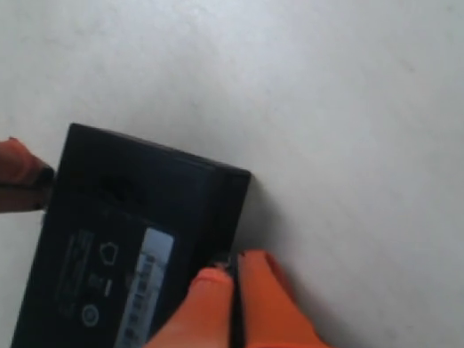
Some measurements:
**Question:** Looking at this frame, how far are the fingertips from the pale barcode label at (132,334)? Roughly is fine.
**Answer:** 3 centimeters

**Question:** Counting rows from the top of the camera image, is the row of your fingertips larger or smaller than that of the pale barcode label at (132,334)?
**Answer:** smaller

